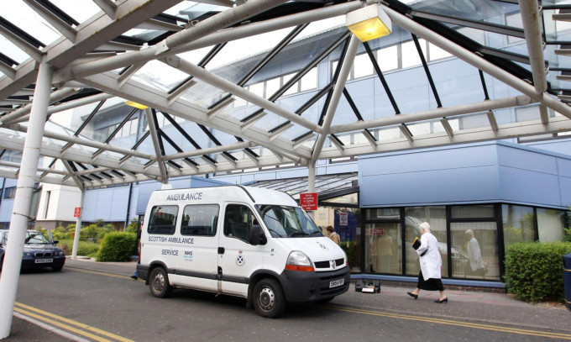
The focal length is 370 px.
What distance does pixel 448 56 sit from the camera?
8.94 m

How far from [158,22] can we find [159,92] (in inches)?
141

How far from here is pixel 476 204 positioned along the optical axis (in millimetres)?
11031

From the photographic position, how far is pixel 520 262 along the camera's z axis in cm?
887

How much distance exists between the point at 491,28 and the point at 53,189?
3746cm

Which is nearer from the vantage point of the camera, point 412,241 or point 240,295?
point 240,295

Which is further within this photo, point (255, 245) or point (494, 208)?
point (494, 208)

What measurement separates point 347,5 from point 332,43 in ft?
9.06

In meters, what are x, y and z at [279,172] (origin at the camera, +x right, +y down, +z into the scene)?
(-0.40, 0.11, 23.67)

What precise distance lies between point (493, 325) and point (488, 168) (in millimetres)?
5716

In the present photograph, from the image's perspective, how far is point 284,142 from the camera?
12.3m

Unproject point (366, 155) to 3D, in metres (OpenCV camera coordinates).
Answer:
(2.86, -0.53, 13.16)

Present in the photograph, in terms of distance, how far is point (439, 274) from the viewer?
862 centimetres

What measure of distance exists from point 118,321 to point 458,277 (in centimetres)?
919

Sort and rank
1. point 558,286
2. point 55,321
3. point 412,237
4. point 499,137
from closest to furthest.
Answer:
point 55,321 < point 558,286 < point 499,137 < point 412,237

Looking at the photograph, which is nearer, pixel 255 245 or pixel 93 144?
pixel 255 245

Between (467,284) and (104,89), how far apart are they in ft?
35.4

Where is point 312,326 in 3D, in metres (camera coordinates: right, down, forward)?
(0.46, 2.61, 6.25)

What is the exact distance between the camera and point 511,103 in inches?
334

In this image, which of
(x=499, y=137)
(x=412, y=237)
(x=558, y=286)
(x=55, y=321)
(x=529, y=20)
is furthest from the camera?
(x=412, y=237)

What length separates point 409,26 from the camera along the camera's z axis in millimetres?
6863

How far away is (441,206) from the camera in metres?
11.7

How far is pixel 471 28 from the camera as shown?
7094 millimetres
